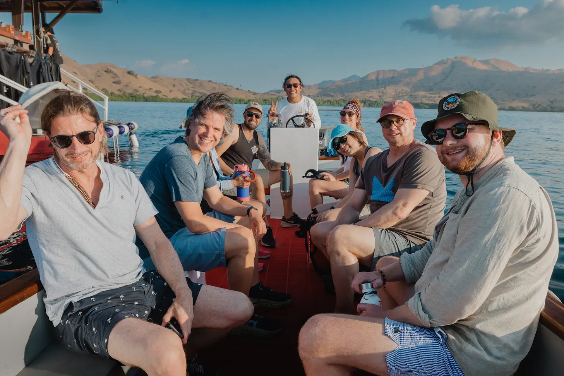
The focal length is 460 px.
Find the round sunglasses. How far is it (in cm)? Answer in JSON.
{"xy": [455, 131], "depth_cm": 153.6}
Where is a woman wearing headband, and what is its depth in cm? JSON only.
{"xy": [340, 174], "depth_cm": 367.2}
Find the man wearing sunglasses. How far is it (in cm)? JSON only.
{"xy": [389, 204], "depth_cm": 214.4}
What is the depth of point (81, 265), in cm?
159.9
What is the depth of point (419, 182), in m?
2.106
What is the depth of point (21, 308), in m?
1.501
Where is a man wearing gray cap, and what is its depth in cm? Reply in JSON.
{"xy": [249, 151], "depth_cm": 390.5}
